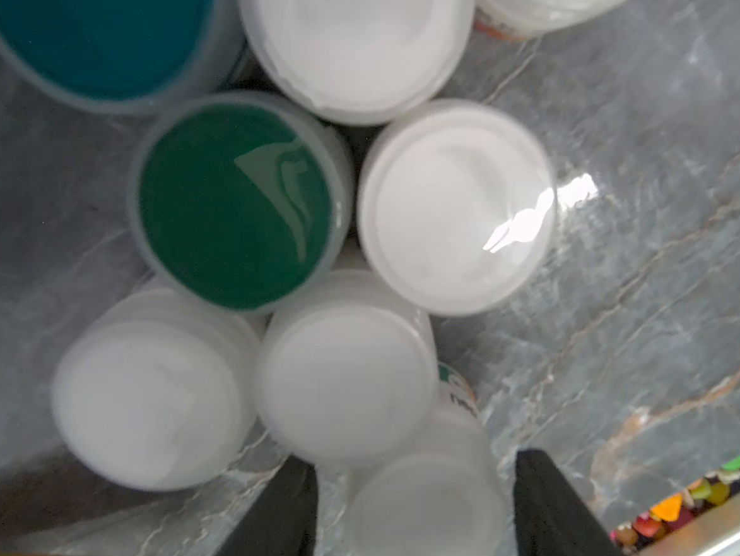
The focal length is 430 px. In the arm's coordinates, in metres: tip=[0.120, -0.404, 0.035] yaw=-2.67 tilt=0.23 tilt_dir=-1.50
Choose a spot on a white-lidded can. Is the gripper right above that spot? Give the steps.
White-lidded can: at (427, 520)
Where the gripper would land: (410, 472)
Error right in the picture ≈ 0.003 m
Error up in the picture ≈ 0.001 m
Picture right, in the arm's axes = (cos(yaw), sin(yaw)) = (cos(-2.67), sin(-2.67)) = (-0.891, -0.454)
Picture up, in the arm's axes = (-sin(yaw), cos(yaw)) = (0.454, -0.891)
Move = error right * picture right + error up * picture up = 0.003 * (-0.891, -0.454) + 0.001 * (0.454, -0.891) = (-0.002, -0.002) m
New position = tip + move = (0.120, -0.404) + (-0.002, -0.002) = (0.118, -0.406) m
Distance to move = sqrt((-0.002)^2 + (-0.002)^2) = 0.003 m
Lined up (within 0.02 m)? 0.003 < 0.02, so yes
